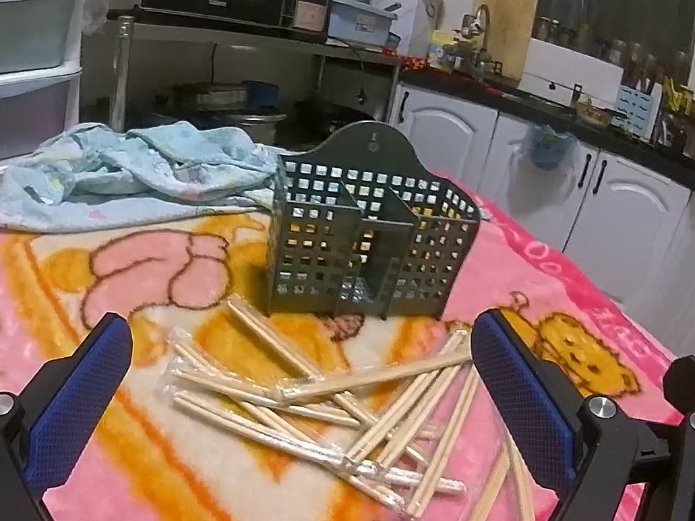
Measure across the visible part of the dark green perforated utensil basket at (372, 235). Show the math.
True size ≈ 17.7 cm
Edge pixels: (371, 315), (379, 123)
Apparent size = √((379 - 371)² + (315 - 123)²) = 192 px
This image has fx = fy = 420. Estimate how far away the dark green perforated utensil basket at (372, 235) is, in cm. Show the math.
Depth = focal length × true size / apparent size = 420 × 17.7 / 192 = 38.7 cm
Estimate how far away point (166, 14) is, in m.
0.747
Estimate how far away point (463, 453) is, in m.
0.234
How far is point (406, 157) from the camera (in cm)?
38.7
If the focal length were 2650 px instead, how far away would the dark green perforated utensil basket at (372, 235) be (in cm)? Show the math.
Depth = focal length × true size / apparent size = 2650 × 17.7 / 192 = 244.3 cm
